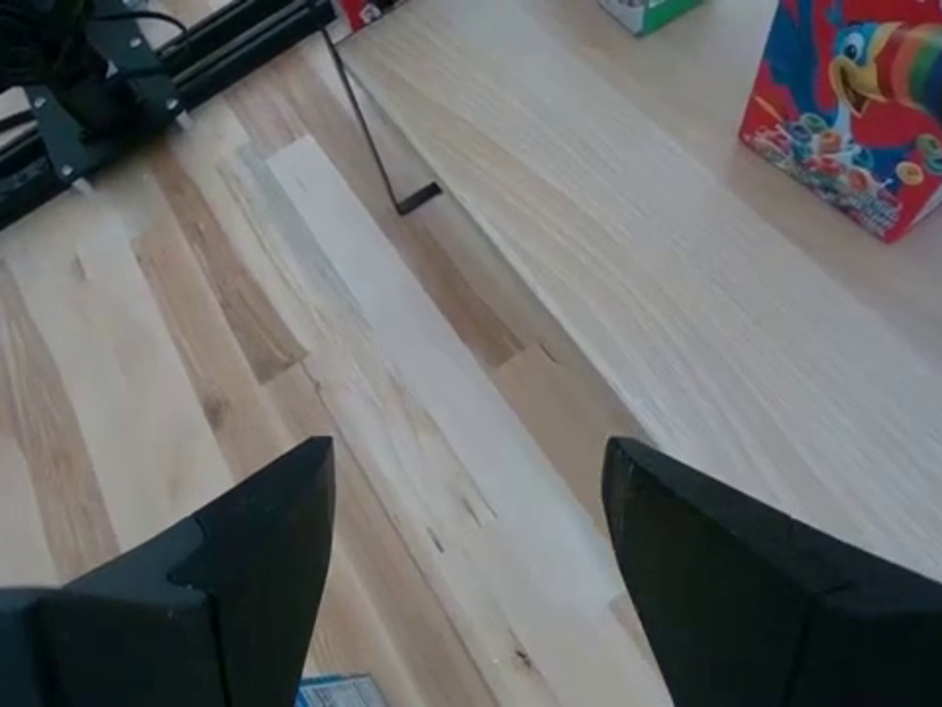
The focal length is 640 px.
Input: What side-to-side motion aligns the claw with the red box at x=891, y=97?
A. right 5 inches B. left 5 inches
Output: A
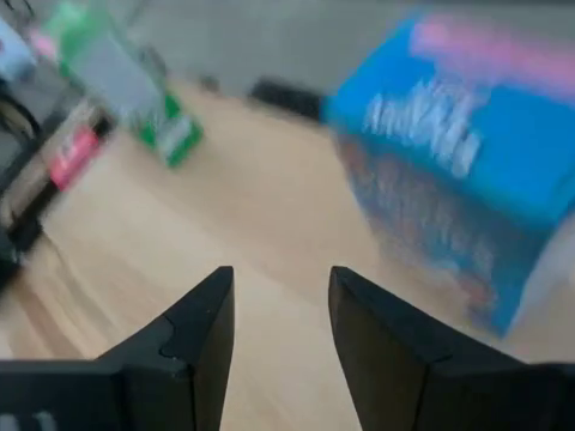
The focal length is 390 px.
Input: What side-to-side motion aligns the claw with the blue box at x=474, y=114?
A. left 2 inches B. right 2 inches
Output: B
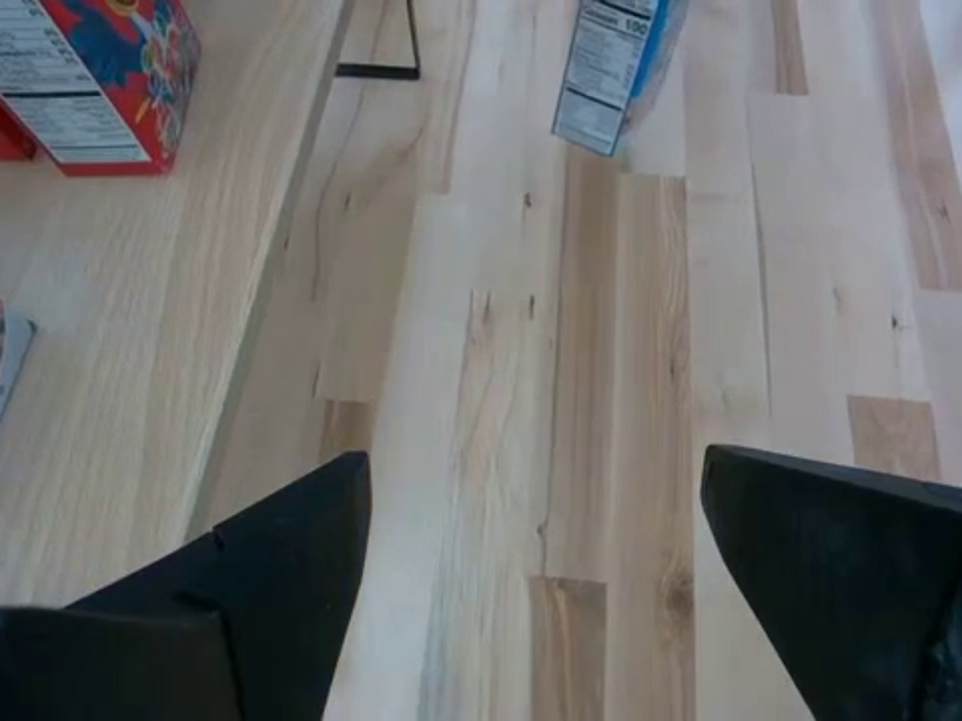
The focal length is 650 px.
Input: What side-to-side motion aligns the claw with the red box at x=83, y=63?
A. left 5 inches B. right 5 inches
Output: A
